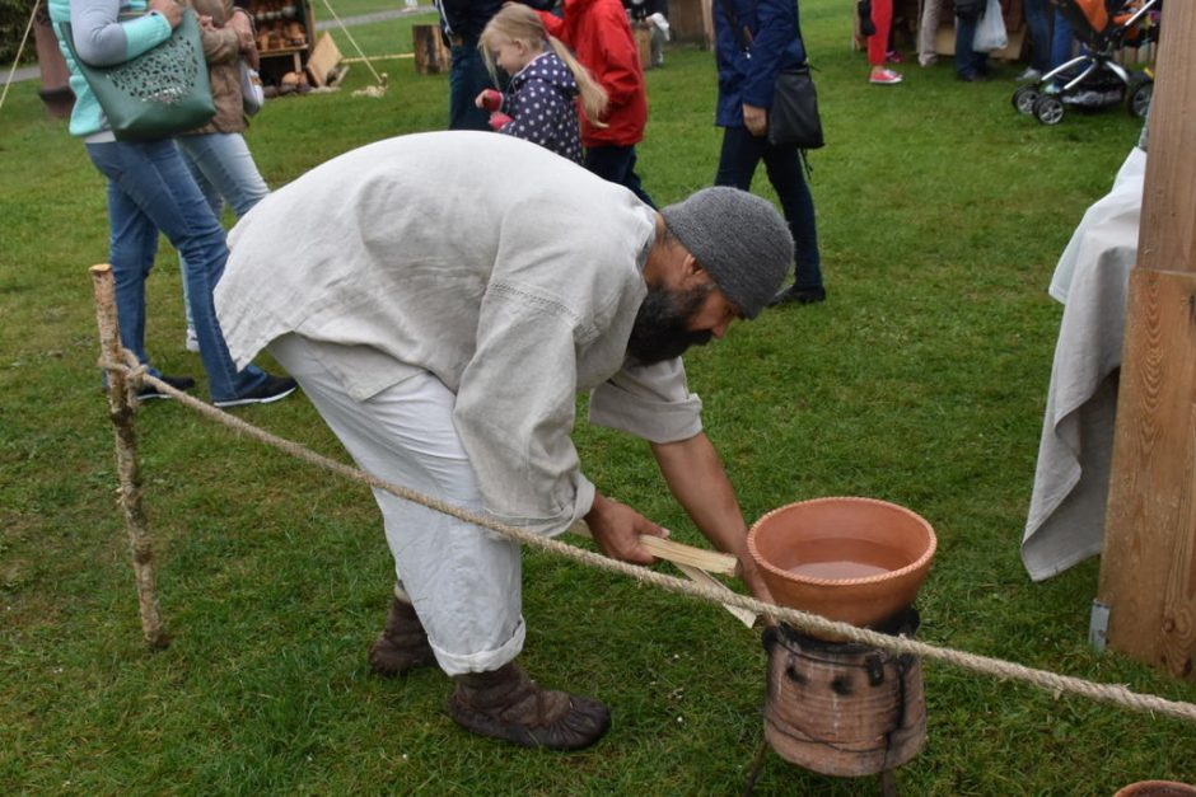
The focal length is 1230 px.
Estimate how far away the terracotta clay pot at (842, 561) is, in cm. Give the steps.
Opposite edges: (747, 547), (937, 547)
Real size ≈ 38.0 cm
Apparent size = 937 − 747 = 190 px
Distance = focal length × real size / apparent size = 1230 × 38.0 / 190 = 246.0 cm
